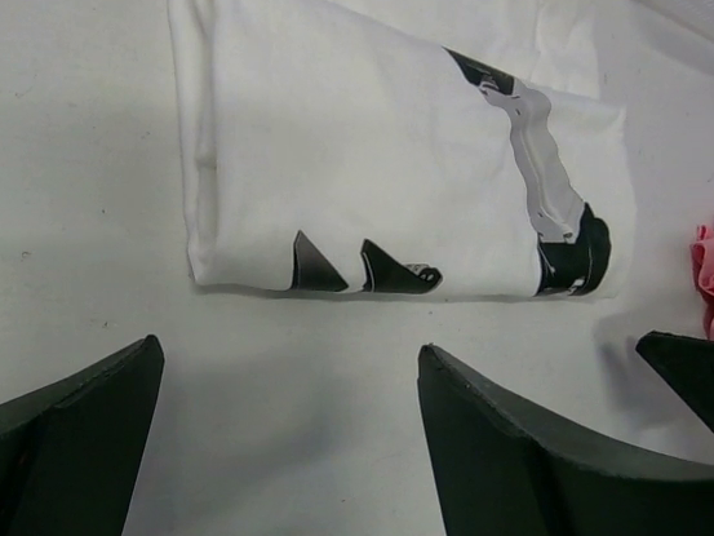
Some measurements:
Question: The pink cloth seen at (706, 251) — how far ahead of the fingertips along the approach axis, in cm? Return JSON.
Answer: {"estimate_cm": 21.3}

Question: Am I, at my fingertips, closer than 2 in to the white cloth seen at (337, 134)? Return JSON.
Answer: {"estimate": false}

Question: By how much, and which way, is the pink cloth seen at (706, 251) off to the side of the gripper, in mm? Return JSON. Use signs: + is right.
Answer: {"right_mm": 332}

